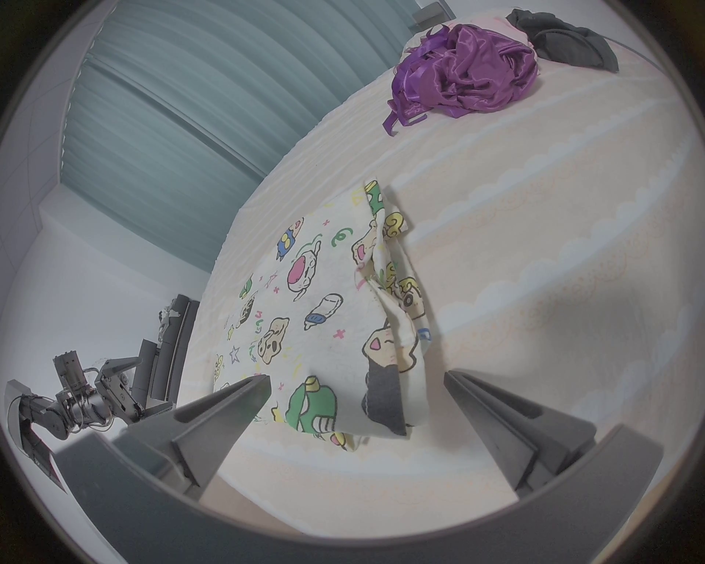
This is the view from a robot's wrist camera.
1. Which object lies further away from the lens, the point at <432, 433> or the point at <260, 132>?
point at <260, 132>
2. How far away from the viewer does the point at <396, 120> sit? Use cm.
26.0
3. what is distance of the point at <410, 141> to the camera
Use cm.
21.2
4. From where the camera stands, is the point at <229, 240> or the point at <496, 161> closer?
point at <496, 161>
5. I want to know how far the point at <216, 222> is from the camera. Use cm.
158.3
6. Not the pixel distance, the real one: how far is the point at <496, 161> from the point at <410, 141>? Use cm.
13.2
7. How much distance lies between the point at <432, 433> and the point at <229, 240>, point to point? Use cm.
108.7
